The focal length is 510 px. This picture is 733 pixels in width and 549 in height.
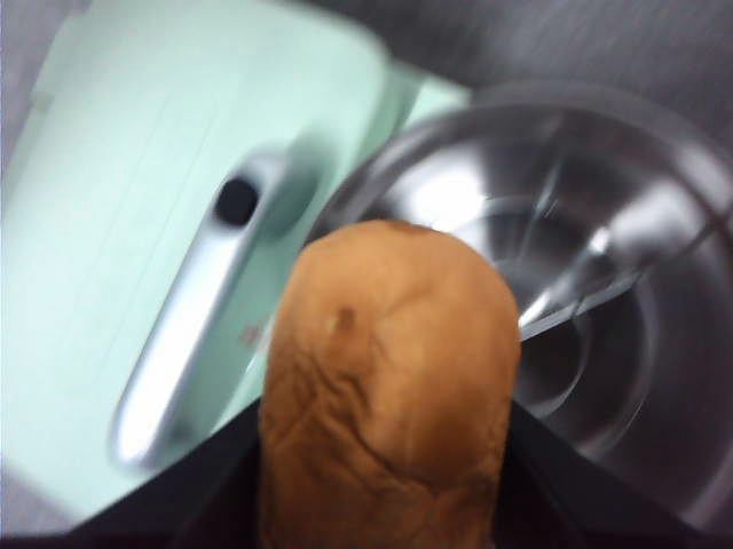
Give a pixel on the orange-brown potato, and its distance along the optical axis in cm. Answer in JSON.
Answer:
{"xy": [388, 390], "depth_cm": 7.5}

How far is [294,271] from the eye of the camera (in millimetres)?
91

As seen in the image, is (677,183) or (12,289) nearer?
(677,183)

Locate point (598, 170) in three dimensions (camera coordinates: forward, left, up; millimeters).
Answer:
(193, -83, 38)

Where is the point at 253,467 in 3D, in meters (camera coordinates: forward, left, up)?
(0.091, 0.022, -0.034)

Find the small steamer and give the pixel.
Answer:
(594, 297)

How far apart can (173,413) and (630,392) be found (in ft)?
0.62

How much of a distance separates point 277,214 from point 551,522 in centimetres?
14.8

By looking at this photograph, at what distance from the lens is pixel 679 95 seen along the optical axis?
0.27 metres

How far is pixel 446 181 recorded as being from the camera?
20.4cm

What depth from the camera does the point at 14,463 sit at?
0.26 metres

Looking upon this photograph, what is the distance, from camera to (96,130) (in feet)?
0.82

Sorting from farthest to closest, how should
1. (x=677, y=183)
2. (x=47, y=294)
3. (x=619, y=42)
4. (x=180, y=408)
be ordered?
1. (x=619, y=42)
2. (x=47, y=294)
3. (x=180, y=408)
4. (x=677, y=183)

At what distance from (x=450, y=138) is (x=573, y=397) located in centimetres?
12.8

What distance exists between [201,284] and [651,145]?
0.549 feet

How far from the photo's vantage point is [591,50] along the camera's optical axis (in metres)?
0.28

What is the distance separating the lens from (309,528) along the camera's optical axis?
2.97 inches

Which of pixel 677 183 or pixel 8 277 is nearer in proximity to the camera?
pixel 677 183

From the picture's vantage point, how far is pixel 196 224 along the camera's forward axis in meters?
0.23
